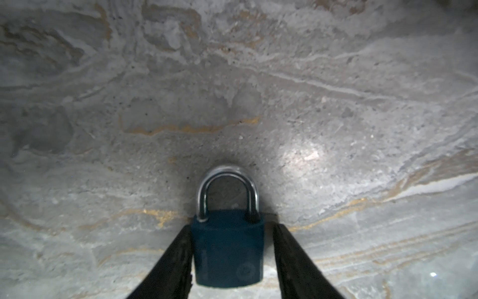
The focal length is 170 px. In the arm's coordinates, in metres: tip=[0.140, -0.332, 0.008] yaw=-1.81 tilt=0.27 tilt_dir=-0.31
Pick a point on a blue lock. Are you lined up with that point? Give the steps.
Blue lock: pixel (229, 248)
Where the gripper would land: (233, 236)
Error right in the image ≈ -0.003 m
Error up in the image ≈ 0.003 m
Image right, in the arm's axes = (cos(yaw), sin(yaw)) = (cos(-1.81), sin(-1.81)) = (-0.237, -0.972)
Image up, in the arm's axes = (-sin(yaw), cos(yaw)) = (0.972, -0.237)
Move = error right × image right + error up × image up = -0.003 × (-0.237, -0.972) + 0.003 × (0.972, -0.237) = (0.004, 0.002) m
New position = tip + move = (0.140, -0.332) + (0.004, 0.002) = (0.144, -0.330) m
Length of the move = √(0.004² + 0.002²) = 0.004 m
Lined up (within 0.02 m)? 0.004 < 0.02, so yes
